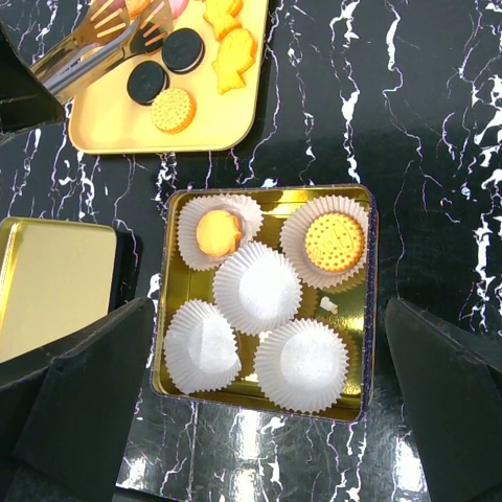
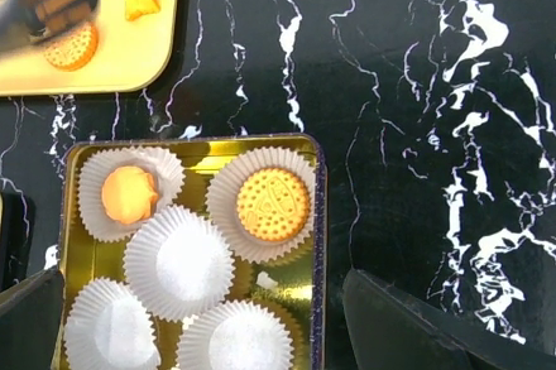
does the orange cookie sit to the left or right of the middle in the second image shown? left
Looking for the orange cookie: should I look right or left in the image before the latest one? right
